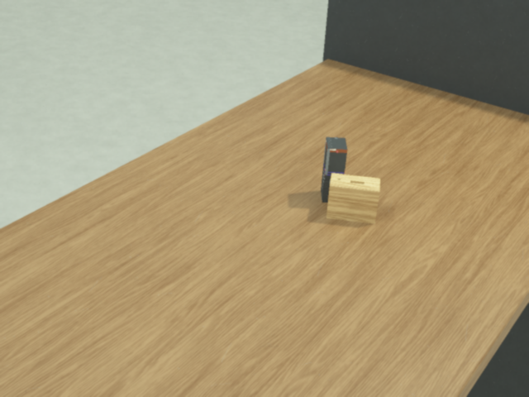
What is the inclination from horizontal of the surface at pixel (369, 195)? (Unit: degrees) 90°
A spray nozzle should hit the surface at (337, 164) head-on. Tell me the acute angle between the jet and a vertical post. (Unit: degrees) 90°
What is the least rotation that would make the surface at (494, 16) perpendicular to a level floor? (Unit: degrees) 0°
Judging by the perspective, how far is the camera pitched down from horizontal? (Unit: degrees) 30°
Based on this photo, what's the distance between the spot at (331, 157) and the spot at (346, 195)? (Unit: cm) 5.9cm
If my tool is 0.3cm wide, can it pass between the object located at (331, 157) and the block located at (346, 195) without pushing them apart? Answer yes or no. yes
